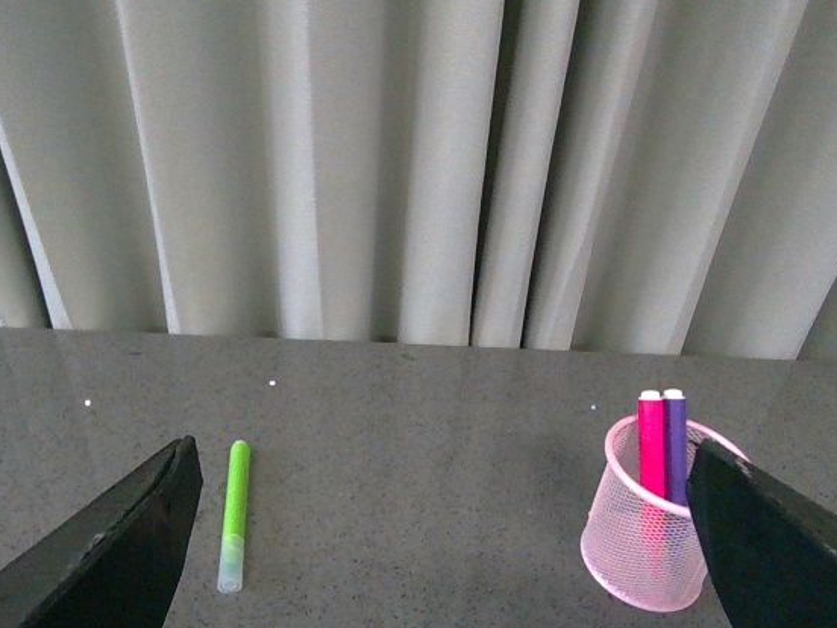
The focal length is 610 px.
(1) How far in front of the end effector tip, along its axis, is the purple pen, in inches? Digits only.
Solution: 8.2
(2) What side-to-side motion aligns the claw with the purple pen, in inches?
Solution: right 6.4
